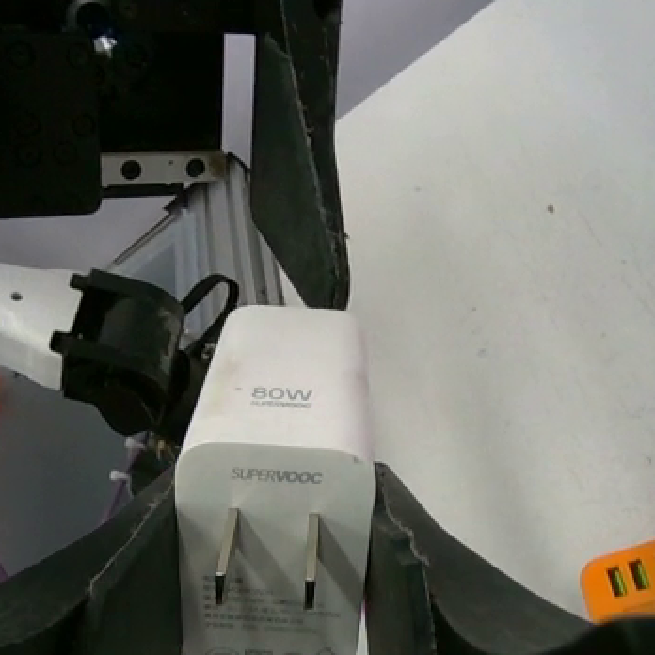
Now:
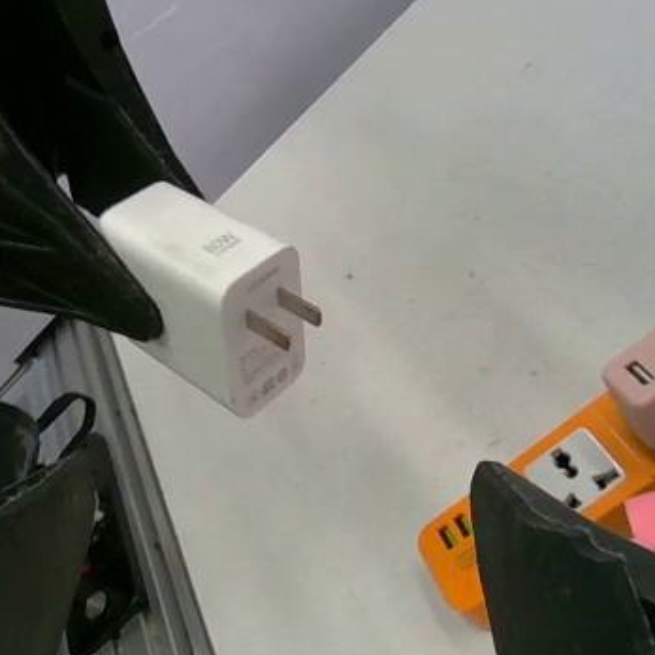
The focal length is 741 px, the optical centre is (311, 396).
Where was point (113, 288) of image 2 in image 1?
moved
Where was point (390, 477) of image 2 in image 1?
[557, 470]
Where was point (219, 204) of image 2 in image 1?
[408, 72]
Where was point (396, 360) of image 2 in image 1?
[589, 332]
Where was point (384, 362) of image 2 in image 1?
[575, 330]
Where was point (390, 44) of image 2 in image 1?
out of view
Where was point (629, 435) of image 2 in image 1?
out of view
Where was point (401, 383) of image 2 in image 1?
[591, 362]
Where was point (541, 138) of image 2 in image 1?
out of view
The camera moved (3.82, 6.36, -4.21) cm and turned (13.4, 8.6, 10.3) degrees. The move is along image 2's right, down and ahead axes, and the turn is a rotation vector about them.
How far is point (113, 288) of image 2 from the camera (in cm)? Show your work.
Same point in image 1: it moved, so can't triangulate
Estimated depth ≈ 21.9 cm
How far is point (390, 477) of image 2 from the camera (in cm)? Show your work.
Same point in image 1: (557, 470)
Lens distortion: small
Without the rotation = (557, 470) rotated by (-13.4, -8.6, -10.3) degrees = (472, 609)
Parallax in y = 609 - 477 = 132 px
Pixels from centre = 609 - 396 = 213 px
Depth = (focal length × move down - pixels from centre × move ahead) / parallax = (741 × 6.36 - 213 × (-4.21)) / 132 = (4712.76 - (-896.73)) / 132 = 5609.49 / 132 = 42.5 cm
